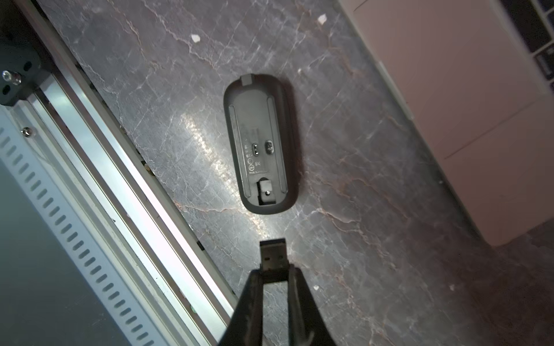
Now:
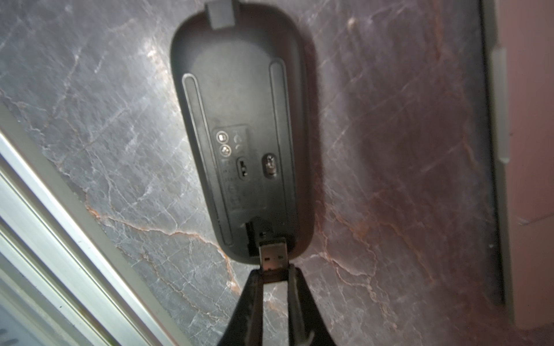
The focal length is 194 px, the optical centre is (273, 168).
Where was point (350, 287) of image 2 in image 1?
[346, 234]
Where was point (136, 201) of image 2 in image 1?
[200, 192]
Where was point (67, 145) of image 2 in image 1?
[165, 166]
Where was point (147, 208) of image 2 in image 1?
[207, 195]
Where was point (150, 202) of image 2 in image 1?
[208, 191]
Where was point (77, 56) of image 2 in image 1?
[171, 119]
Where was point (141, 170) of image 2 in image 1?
[203, 172]
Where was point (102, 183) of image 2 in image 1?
[182, 184]
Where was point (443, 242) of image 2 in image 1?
[402, 185]
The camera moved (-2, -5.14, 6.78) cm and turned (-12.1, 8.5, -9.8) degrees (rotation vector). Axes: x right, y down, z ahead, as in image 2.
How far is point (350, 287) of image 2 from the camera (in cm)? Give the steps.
Same point in image 1: (346, 234)
Lens distortion: small, but non-square pixels can throw off triangulation
Estimated depth ≈ 13.6 cm
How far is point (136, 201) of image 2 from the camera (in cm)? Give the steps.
Same point in image 1: (200, 192)
Lens distortion: small
Without the rotation = (200, 192) rotated by (12.1, -8.5, 9.8) degrees = (165, 135)
Shift in y = 135 - 201 = -66 px
Pixels from centre = 135 - 168 = -33 px
Depth = (focal length × move down - pixels from centre × move ahead) / shift = (194 × (-5.14) - (-33) × 6.78) / (-66) = (-997.16 - (-223.74)) / (-66) = -773.42 / (-66) = 11.7 cm
